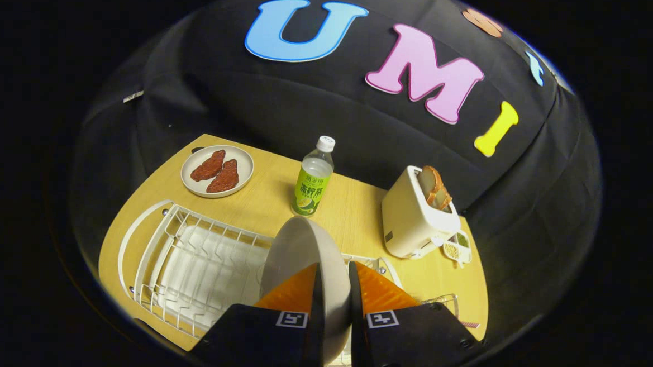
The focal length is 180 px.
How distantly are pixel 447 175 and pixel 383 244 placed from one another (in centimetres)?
47.0

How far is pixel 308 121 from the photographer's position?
20.86 inches

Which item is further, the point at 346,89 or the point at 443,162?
the point at 443,162

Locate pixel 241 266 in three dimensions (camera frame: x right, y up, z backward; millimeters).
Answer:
(-148, -158, -258)

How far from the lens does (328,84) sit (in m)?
0.446

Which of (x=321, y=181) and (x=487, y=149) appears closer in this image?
(x=321, y=181)

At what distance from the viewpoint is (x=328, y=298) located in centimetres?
8.1

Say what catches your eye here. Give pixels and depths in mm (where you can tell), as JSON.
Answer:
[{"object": "light wooden table", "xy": [362, 208], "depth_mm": 483}, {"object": "white wire dish rack", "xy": [195, 269]}, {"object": "round off-white plate", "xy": [306, 252]}]

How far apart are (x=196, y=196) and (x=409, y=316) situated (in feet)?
1.466

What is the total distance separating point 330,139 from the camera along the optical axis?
0.302 metres

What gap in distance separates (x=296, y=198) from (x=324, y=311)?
11.78 inches

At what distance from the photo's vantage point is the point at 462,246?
1.441 ft

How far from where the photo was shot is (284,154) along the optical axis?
2.015 feet

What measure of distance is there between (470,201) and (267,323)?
3.422 feet

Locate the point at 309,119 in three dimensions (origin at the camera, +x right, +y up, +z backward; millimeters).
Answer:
(-53, 224, -525)

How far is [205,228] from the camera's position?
0.945 feet

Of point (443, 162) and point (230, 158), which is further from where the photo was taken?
point (443, 162)

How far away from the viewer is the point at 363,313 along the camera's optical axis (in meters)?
0.067
